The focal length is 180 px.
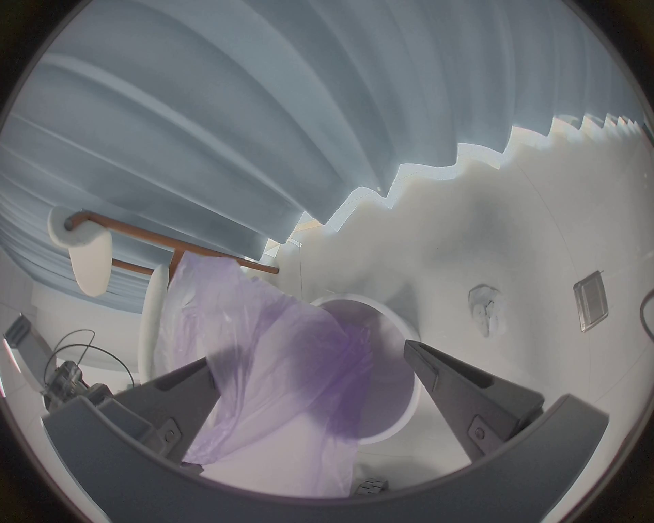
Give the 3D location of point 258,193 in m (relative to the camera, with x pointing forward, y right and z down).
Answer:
(0.535, -0.222, -0.226)

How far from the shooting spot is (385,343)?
0.416 m

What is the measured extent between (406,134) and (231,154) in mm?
436

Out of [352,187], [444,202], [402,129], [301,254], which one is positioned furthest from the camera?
[301,254]

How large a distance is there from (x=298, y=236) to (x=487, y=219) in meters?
0.651

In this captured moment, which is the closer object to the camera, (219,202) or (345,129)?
(345,129)

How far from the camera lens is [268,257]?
2.601ft

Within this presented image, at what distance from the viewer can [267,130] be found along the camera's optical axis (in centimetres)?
33.1

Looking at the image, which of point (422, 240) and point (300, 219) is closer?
point (422, 240)

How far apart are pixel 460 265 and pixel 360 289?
27.6cm

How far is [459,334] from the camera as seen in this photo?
0.329m

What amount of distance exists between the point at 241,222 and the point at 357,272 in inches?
16.09

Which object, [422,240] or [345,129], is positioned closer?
[345,129]

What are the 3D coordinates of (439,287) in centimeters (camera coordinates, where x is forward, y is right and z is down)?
(38.6, 27.6, 6.2)

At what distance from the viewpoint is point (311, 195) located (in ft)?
1.659

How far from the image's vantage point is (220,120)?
26.3 cm

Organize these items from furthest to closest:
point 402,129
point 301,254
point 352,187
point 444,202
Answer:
point 301,254
point 352,187
point 444,202
point 402,129

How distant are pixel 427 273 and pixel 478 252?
5.56 inches

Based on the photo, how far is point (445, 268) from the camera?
1.279 feet

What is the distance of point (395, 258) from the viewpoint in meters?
0.473

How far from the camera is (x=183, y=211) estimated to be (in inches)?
19.20

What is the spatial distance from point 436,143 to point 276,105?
400mm

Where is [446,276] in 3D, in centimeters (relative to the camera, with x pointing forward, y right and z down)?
(38.3, 29.5, 3.6)
